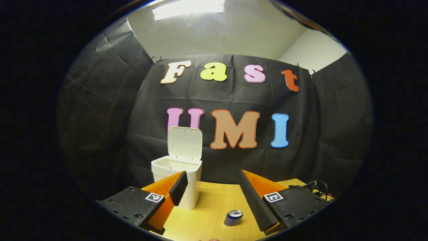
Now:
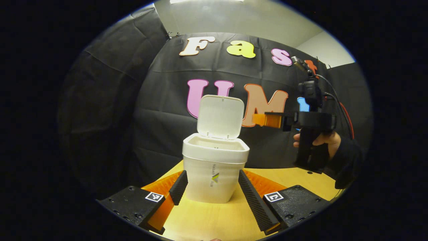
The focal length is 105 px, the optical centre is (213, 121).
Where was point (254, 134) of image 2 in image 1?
[228, 154]
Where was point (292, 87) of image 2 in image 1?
[264, 105]
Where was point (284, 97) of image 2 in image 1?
[255, 117]
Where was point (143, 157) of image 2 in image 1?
[136, 172]
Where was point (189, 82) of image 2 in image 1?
[168, 110]
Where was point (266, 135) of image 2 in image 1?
[240, 154]
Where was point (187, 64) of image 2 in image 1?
[166, 92]
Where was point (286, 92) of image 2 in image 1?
[257, 112]
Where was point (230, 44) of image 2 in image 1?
[204, 68]
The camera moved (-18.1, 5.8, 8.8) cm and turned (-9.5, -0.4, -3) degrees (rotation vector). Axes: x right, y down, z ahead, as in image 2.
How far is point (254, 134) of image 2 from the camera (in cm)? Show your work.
Match in image 1: (228, 154)
Lens distortion: too large to triangulate
Estimated depth ≈ 64.4 cm
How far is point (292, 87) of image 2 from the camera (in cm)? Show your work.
Match in image 1: (264, 105)
Lens distortion: too large to triangulate
Estimated depth ≈ 57.2 cm
